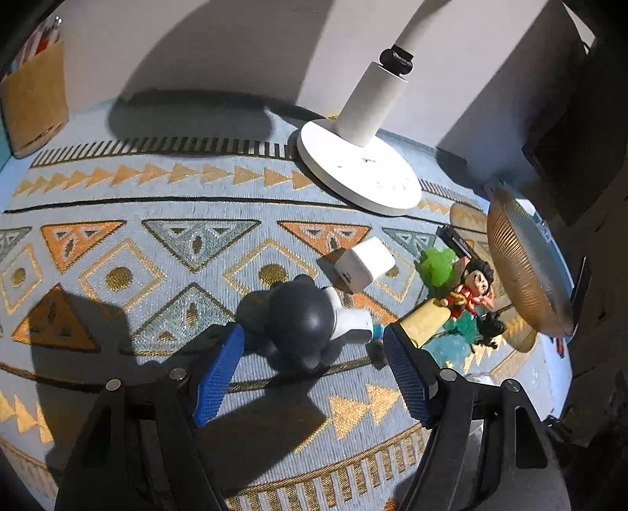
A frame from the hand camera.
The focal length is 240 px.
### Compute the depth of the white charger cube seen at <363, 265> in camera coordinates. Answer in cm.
The distance from the camera to the white charger cube seen at <363, 265> is 14.9 cm.

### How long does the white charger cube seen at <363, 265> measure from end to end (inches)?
The overall length of the white charger cube seen at <363, 265> works out to 1.5 in.

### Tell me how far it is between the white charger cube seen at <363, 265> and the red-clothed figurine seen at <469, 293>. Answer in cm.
The actual distance between the white charger cube seen at <363, 265> and the red-clothed figurine seen at <469, 293> is close to 10.7 cm.

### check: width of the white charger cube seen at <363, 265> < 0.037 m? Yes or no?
yes

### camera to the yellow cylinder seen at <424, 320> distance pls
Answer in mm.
The range from the camera to the yellow cylinder seen at <424, 320> is 161 mm.

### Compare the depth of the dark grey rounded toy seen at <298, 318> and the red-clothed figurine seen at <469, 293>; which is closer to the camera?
Of the dark grey rounded toy seen at <298, 318> and the red-clothed figurine seen at <469, 293>, the one in front from the camera's view is the dark grey rounded toy.

